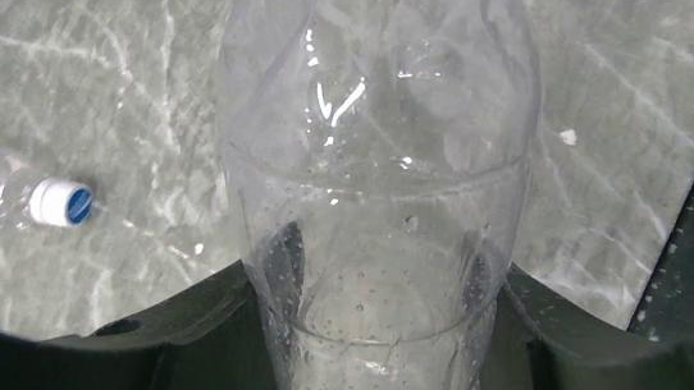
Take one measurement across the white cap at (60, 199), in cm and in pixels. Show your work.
Actual size ≈ 3.0 cm
Edge pixels: (60, 179), (60, 225)
Apparent size = 225 − 179 = 46 px
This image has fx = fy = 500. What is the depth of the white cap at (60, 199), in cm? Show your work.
Depth = focal length × actual size / apparent size = 500 × 3.0 / 46 = 32.6 cm
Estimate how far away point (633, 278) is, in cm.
27.9
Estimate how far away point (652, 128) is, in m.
0.29
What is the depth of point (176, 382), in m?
0.06
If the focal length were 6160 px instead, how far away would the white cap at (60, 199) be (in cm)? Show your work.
Depth = focal length × actual size / apparent size = 6160 × 3.0 / 46 = 401.7 cm
